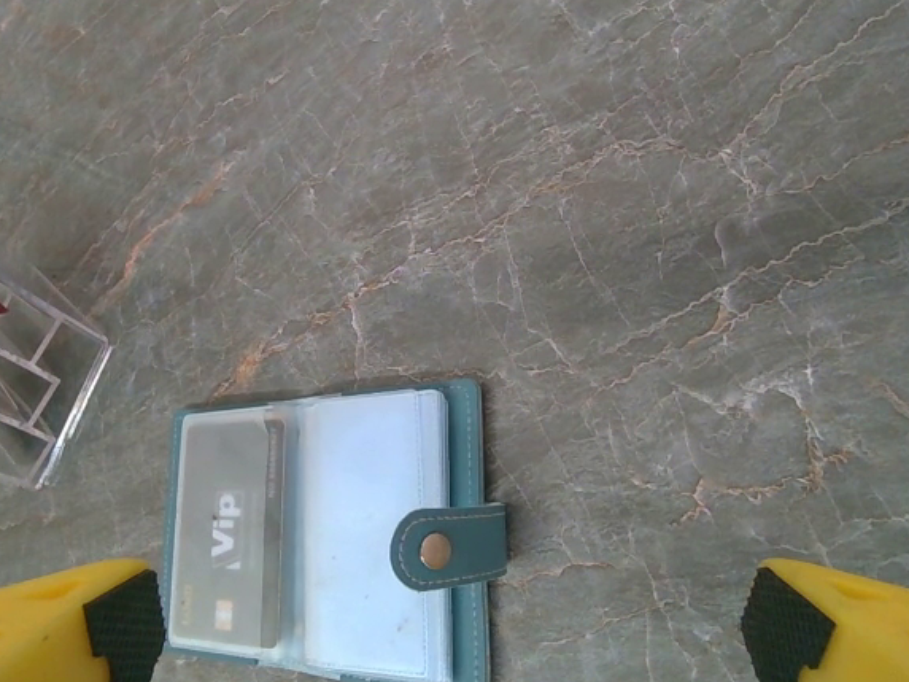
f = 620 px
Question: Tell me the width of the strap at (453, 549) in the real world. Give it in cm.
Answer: 2.2

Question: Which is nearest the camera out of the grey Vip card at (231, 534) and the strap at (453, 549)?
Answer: strap

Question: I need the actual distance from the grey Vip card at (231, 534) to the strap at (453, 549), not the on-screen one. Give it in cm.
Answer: 11.8

